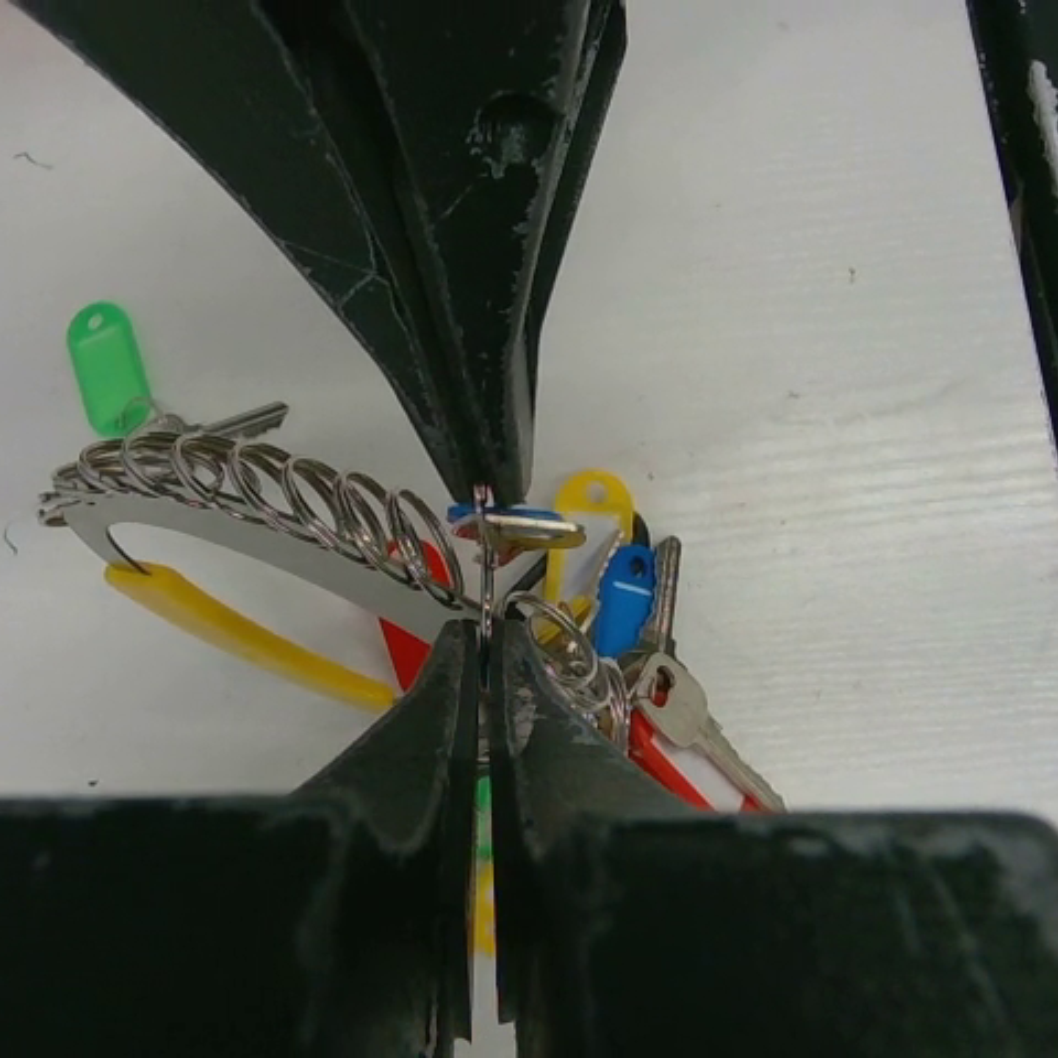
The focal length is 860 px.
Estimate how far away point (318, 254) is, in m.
0.097
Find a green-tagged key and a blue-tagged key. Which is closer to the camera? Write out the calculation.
Green-tagged key: pixel (104, 353), depth ≈ 27.2 cm
Blue-tagged key: pixel (629, 578), depth ≈ 21.6 cm
Compare the depths: 21.6 < 27.2
Answer: blue-tagged key
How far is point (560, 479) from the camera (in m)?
0.242
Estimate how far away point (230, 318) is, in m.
0.270
